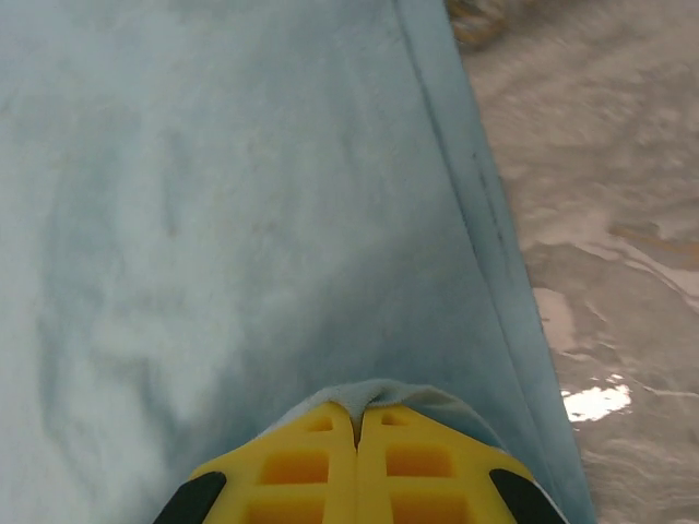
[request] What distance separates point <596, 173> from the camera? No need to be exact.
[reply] 13 centimetres
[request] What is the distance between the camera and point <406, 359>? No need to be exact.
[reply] 14 centimetres
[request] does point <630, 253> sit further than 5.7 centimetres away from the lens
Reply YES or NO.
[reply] YES
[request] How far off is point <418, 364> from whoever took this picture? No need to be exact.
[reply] 14 centimetres
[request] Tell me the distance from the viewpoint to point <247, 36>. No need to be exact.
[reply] 15 centimetres
